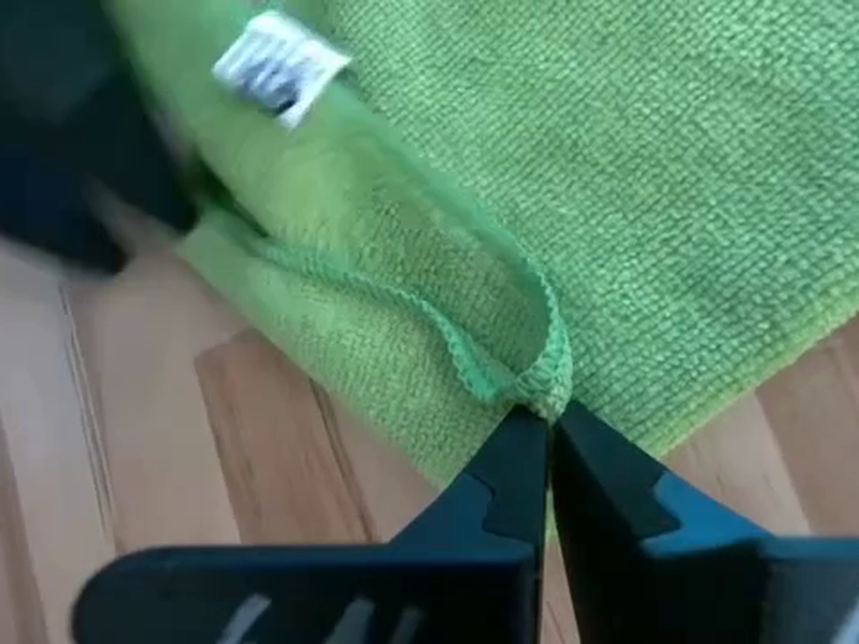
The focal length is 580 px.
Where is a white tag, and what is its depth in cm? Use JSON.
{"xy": [278, 65], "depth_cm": 13.6}
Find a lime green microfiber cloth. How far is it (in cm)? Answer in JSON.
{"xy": [596, 195], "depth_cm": 11.9}
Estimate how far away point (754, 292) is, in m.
0.106
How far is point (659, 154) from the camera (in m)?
0.114
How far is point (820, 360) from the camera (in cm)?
10.3
